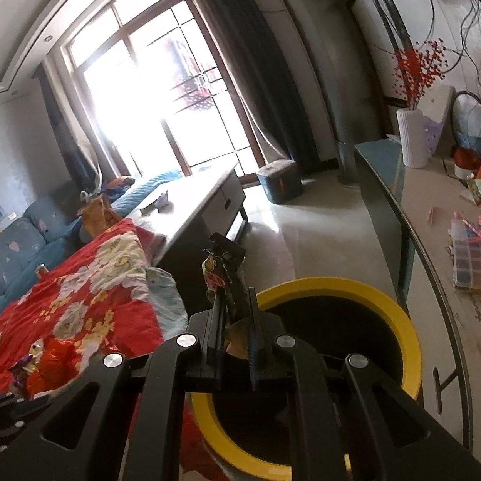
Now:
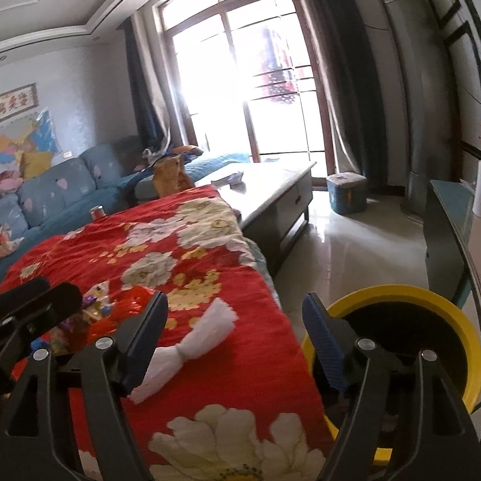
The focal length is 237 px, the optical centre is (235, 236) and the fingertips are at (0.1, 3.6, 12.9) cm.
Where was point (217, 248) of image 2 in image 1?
[115, 287]
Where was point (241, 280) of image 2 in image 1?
[129, 315]
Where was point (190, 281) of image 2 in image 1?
[95, 324]
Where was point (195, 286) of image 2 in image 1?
[98, 328]
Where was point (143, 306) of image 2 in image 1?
[57, 356]
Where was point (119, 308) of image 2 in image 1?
[42, 361]
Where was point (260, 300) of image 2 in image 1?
[142, 332]
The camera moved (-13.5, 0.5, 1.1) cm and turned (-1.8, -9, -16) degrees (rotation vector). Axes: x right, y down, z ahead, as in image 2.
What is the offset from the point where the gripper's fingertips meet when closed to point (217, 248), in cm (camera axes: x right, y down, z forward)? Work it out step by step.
Same point in image 1: (115, 287)
Lens distortion: too large to triangulate
Depth ≈ 39.2 cm
Right of the camera = (x - centre x) * depth / focal length = (217 - 235) * 39.2 / 237 = -3.0 cm
Down from the camera = (y - centre y) * depth / focal length = (248 - 236) * 39.2 / 237 = 2.0 cm
Offset = (right, down, depth) - fingertips = (-3.0, 2.0, 39.2) - (0.1, 3.6, 12.9) = (-3.1, -1.6, 26.3) cm
Between the fingers? no
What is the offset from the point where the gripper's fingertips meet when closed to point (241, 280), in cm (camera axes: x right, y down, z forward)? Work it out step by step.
Same point in image 1: (129, 315)
Lens distortion: too large to triangulate
Depth ≈ 31.9 cm
Right of the camera = (x - centre x) * depth / focal length = (241 - 235) * 31.9 / 237 = 0.8 cm
Down from the camera = (y - centre y) * depth / focal length = (280 - 236) * 31.9 / 237 = 5.9 cm
Offset = (right, down, depth) - fingertips = (0.8, 5.9, 31.9) - (0.1, 3.6, 12.9) = (0.7, 2.3, 19.0) cm
Between the fingers? no
